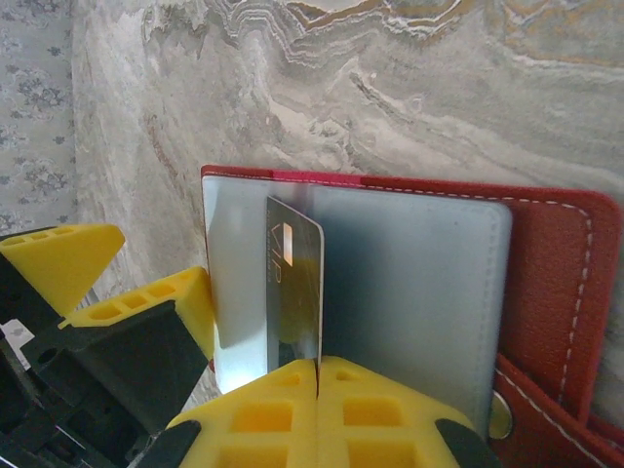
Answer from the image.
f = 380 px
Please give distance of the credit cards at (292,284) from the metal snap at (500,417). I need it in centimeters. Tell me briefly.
~6 cm
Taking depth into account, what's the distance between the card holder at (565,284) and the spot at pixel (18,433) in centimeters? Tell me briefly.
About 18 cm, straight-line.
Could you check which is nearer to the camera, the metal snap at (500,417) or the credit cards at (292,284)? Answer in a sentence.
It looks like the metal snap is nearer.
